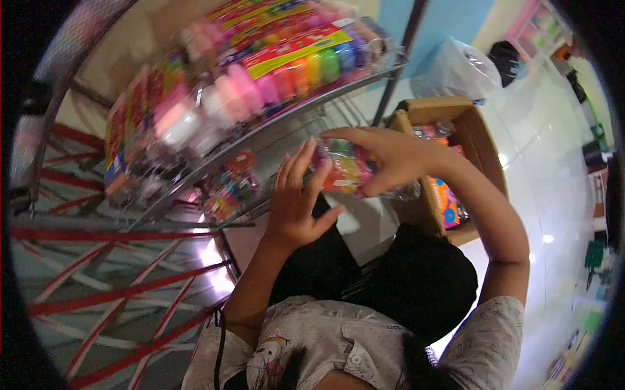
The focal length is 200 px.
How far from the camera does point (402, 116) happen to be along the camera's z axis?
0.439 meters

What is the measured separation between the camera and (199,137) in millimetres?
188

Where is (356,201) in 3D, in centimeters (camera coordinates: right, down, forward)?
(17.2, -0.1, 80.1)

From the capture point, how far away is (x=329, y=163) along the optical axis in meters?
0.232

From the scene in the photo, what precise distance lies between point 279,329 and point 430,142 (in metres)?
0.309

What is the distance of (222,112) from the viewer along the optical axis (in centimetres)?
15.5

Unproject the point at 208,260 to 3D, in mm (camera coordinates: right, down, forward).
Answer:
(-418, 235, 694)

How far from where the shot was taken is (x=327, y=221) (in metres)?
0.281

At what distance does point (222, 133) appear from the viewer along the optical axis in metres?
0.202

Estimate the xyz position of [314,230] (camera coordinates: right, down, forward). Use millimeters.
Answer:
(1, 40, 284)

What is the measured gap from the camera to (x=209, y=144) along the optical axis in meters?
0.211

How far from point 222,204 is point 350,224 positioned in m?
0.401

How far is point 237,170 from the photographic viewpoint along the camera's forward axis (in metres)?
0.410

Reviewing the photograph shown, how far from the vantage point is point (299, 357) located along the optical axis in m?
0.187
